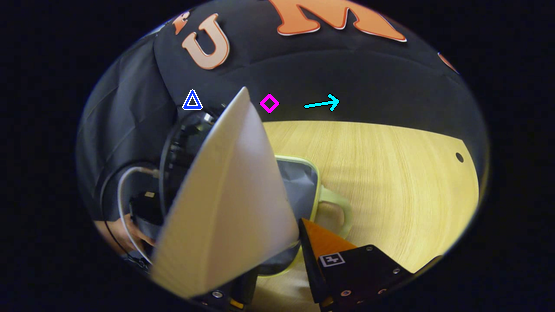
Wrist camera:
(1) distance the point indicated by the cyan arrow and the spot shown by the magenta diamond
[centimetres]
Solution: Approximately 27.2 cm.
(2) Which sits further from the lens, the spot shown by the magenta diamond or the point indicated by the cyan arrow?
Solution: My answer is the spot shown by the magenta diamond.
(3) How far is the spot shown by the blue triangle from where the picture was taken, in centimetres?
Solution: That's 59.2 cm.
